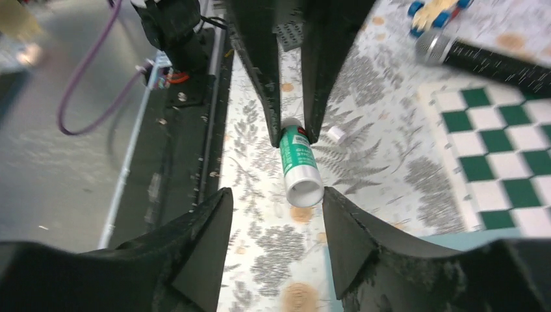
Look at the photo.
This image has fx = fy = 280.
camera-to-spot at x=48, y=46 minus camera-to-spot at x=492, y=207?
A. 144 millimetres B. 315 millimetres
B.
From the camera's point of view, which is nearer: the spot at x=266, y=85 or the spot at x=23, y=67?
A. the spot at x=23, y=67 B. the spot at x=266, y=85
B.
What's the distance to the spot at x=126, y=30 from the camera position?
A. 624 millimetres B. 1232 millimetres
A.
i need the depth for the spot at x=128, y=248
A. 47 millimetres B. 74 millimetres
B.
